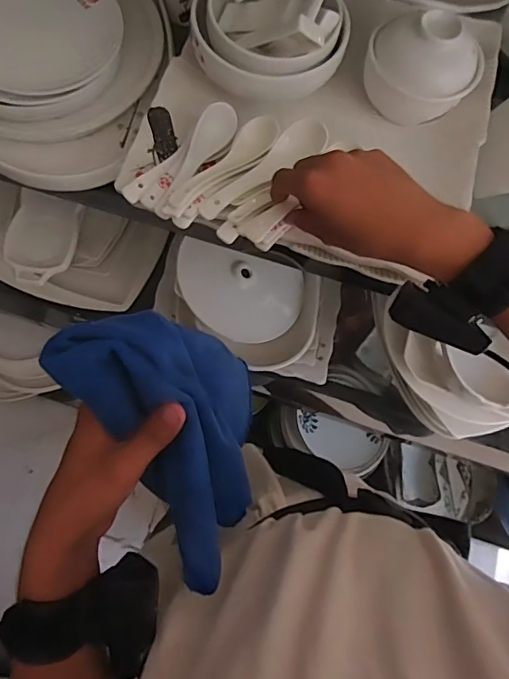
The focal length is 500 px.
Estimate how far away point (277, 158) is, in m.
0.44
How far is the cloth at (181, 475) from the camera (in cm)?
32.0
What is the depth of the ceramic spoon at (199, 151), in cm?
46.6
